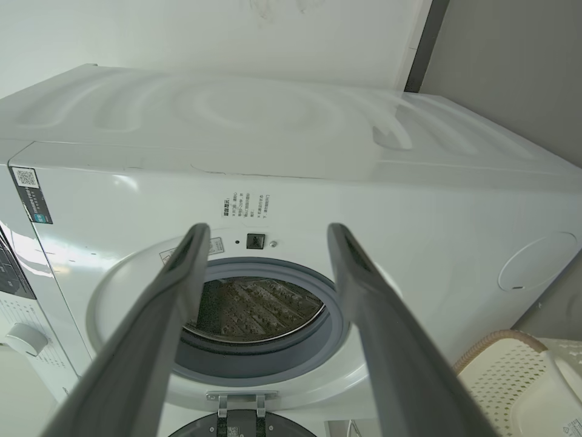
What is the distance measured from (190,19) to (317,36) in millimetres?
325

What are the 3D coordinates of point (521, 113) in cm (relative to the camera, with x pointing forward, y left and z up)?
(56.9, -42.3, 19.2)

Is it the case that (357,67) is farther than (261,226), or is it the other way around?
(357,67)

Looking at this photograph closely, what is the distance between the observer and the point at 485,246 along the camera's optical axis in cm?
40.6

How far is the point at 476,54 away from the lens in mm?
672

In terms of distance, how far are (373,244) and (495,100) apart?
0.483 metres

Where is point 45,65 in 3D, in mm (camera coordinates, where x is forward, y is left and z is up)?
(716, 649, 406)

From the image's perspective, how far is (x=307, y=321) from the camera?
639 millimetres

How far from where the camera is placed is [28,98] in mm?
397

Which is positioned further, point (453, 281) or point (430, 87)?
point (430, 87)

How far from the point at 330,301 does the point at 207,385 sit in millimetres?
326

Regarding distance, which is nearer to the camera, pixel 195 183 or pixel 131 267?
pixel 195 183

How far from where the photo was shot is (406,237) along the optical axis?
0.375 m

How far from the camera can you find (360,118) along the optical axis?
53.8 cm

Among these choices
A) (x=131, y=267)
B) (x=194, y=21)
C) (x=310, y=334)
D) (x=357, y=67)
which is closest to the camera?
(x=131, y=267)

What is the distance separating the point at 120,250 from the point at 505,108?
2.346ft

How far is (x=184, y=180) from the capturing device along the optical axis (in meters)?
0.289

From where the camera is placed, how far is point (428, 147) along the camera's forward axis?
44.6cm

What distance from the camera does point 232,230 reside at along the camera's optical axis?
357 millimetres

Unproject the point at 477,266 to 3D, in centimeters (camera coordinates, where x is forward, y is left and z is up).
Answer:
(42.7, -25.4, -6.6)

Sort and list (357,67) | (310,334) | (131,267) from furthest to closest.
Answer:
(357,67) → (310,334) → (131,267)

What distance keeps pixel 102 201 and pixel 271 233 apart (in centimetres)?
18.9

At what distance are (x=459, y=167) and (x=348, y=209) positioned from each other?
0.565 feet
